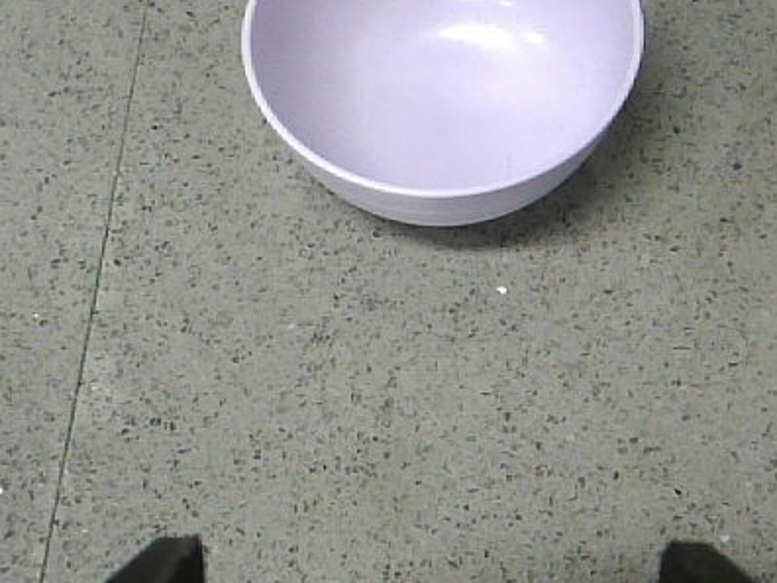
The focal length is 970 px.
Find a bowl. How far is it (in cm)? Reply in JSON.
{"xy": [440, 69], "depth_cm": 37.5}
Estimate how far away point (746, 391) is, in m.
0.332
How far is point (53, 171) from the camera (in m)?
0.377
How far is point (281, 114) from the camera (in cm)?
32.4
